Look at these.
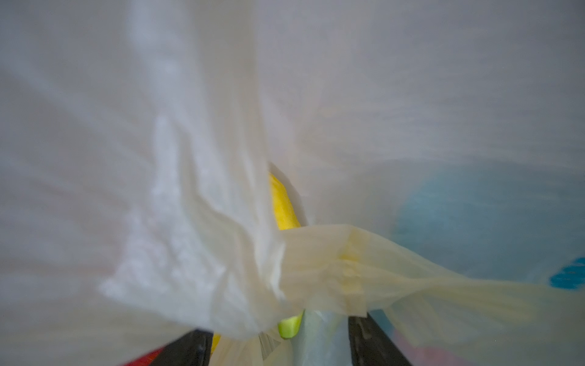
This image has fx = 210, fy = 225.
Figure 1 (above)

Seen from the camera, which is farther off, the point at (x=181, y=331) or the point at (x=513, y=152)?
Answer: point at (x=181, y=331)
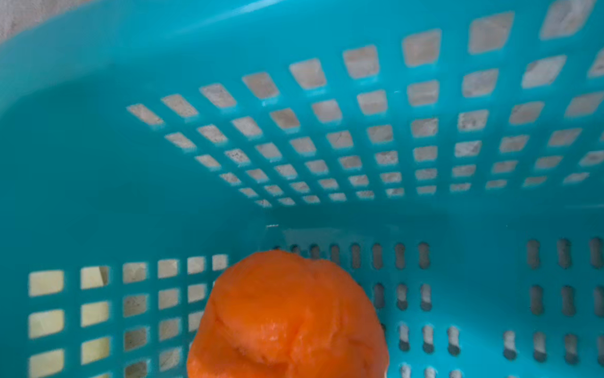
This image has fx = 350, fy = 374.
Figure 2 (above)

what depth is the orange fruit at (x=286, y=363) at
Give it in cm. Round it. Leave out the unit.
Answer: 10
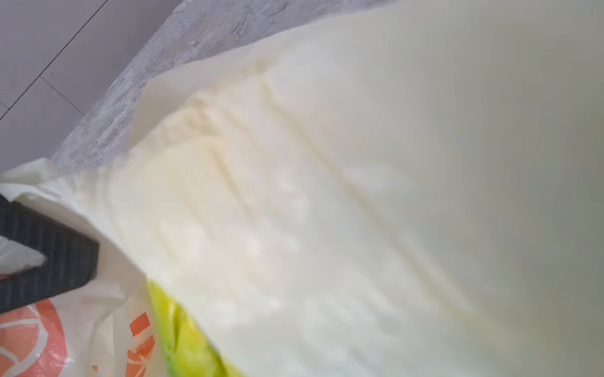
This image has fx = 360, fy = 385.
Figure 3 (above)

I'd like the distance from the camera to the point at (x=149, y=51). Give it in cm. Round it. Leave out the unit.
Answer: 55
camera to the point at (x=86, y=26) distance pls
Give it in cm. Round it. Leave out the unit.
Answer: 55
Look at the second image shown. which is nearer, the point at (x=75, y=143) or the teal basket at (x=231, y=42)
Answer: teal basket at (x=231, y=42)
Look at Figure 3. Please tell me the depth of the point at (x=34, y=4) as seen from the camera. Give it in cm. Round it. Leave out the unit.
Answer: 49
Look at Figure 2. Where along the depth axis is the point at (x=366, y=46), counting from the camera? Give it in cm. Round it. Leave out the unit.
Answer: 7
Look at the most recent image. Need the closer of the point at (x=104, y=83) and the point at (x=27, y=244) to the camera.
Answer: point at (x=27, y=244)
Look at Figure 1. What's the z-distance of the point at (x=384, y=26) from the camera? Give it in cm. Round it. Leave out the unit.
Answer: 23
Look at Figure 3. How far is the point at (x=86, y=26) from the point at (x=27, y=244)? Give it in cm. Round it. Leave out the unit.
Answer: 55
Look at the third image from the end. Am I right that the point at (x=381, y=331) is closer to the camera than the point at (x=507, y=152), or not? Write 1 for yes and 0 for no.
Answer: 1
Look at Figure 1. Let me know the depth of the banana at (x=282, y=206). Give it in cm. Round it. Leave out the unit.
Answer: 21
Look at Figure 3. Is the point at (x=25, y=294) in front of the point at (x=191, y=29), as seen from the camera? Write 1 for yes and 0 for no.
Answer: 1
